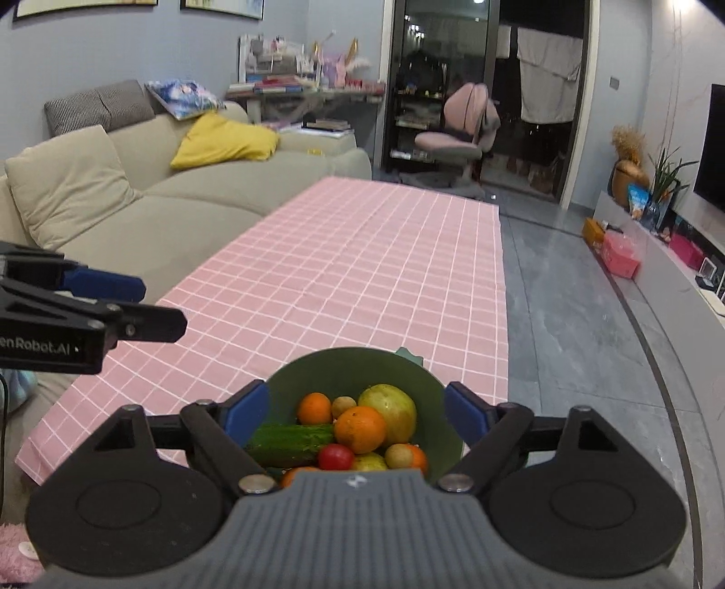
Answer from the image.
Which object, the spot at (156,235) or the spot at (636,301), has more distance to the camera?
Answer: The spot at (636,301)
Estimate how far from the lens the spot at (587,277) is. Roughly is fine.
Answer: 155 centimetres
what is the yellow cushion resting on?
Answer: The beige sofa
Please tell me whether the spot at (270,85) or the green bowl seen at (349,367) is farther from the camera.
Answer: The spot at (270,85)
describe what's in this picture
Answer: A robot with black and blue grippers is at a long covered table holding a bowl of fruit and vegetables, in a living room with a beige sofa and a desk chair in the background.
Is distance camera to the spot at (145,347) smaller than 23 centimetres?
Answer: No
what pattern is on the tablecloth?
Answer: White grid lines on pink
